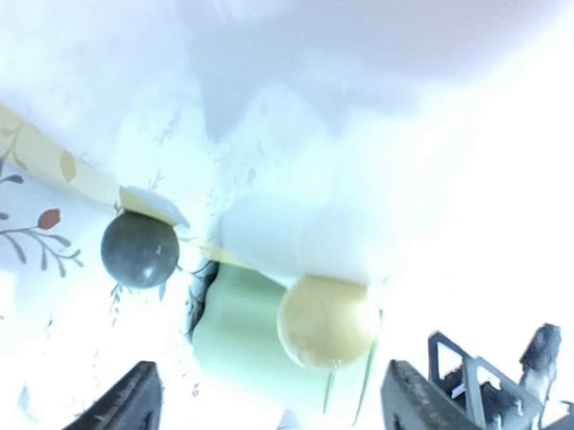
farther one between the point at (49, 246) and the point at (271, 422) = point at (271, 422)
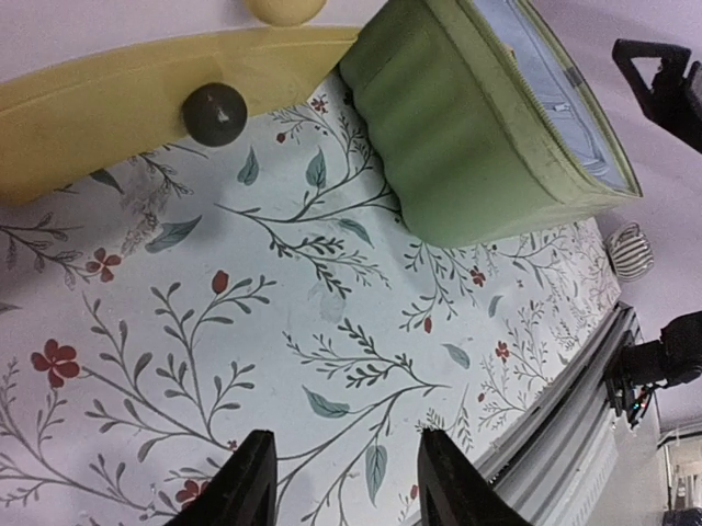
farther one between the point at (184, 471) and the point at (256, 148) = point at (256, 148)
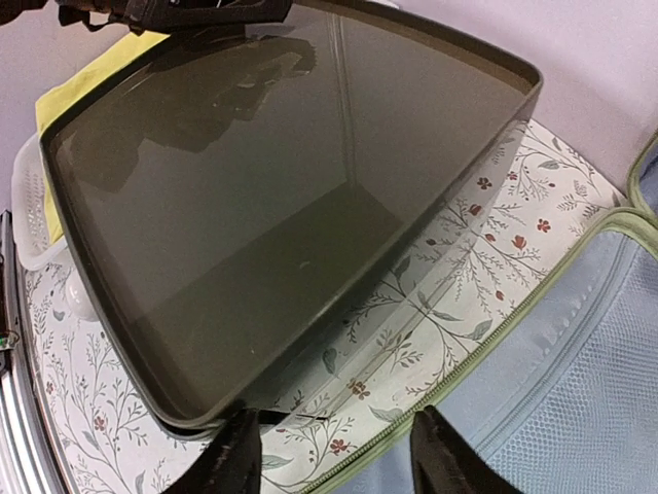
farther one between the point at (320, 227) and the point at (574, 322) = point at (574, 322)
